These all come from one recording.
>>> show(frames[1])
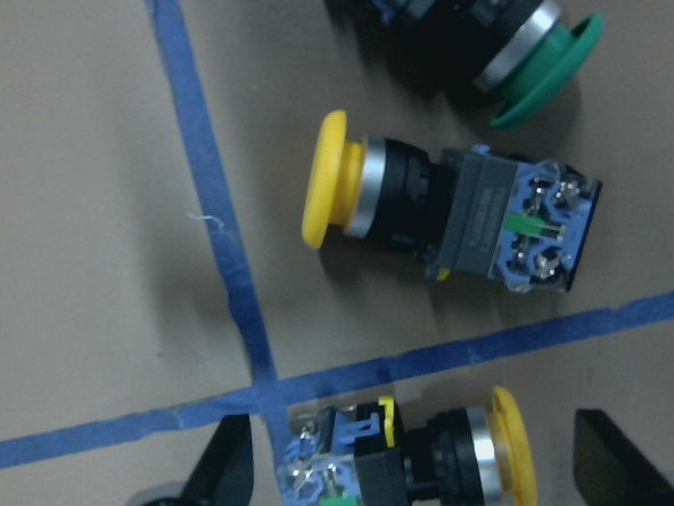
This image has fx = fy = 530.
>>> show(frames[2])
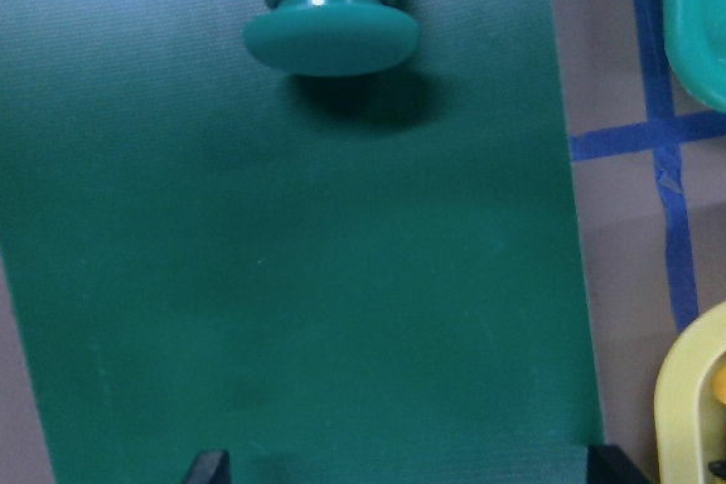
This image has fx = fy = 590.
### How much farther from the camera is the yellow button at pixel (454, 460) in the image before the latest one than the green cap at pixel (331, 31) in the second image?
1.3 inches

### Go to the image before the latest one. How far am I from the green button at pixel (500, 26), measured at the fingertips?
Approximately 4.5 inches

